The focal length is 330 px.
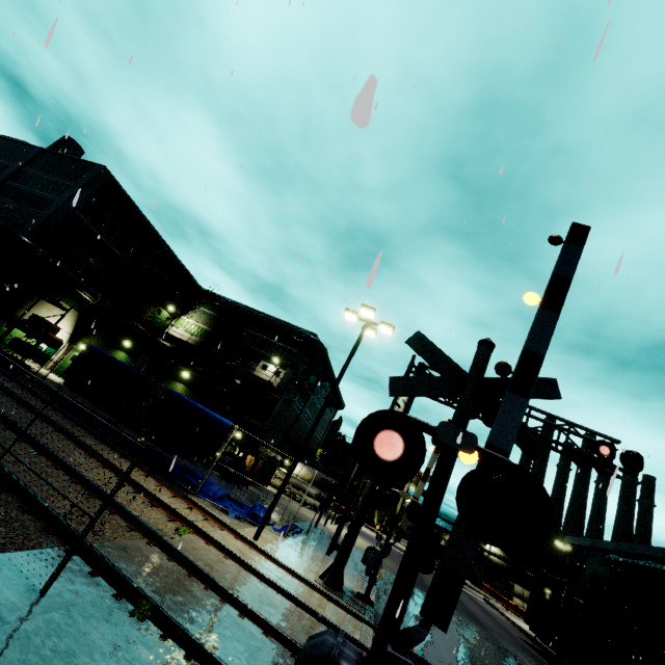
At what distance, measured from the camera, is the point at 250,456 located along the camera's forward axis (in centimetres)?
2706

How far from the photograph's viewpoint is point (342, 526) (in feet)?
38.2

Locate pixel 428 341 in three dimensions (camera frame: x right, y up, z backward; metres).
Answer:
(1.28, -0.12, -4.43)

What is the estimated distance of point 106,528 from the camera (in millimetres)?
6891

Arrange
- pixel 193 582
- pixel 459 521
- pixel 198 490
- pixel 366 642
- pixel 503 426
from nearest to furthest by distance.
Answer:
pixel 459 521 → pixel 503 426 → pixel 193 582 → pixel 366 642 → pixel 198 490

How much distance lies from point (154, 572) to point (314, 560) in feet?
30.7

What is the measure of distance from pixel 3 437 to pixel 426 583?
107 ft

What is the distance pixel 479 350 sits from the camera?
4.07m

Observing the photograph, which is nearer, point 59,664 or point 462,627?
point 59,664

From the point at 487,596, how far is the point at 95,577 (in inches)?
2603

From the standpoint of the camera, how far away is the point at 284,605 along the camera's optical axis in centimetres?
791

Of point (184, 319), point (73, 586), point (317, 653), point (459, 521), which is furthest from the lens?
point (184, 319)

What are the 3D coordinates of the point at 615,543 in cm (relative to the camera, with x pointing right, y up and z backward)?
(2616, -1954, -3072)

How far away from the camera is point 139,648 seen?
4258 mm

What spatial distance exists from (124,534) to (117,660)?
3671 mm

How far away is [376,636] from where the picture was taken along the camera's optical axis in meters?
2.95

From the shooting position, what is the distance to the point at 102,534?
6.35m

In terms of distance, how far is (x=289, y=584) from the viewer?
945 cm

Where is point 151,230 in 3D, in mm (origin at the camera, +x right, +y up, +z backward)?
(-17254, 9739, -31641)

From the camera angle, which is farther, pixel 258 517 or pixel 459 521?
pixel 258 517

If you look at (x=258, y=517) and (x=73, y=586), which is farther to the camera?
(x=258, y=517)

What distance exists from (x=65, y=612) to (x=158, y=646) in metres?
1.26

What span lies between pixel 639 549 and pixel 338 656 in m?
39.0
